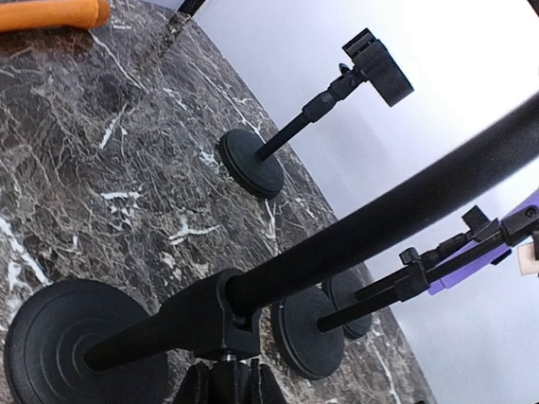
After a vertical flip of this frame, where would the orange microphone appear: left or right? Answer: left
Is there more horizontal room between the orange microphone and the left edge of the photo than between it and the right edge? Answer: no
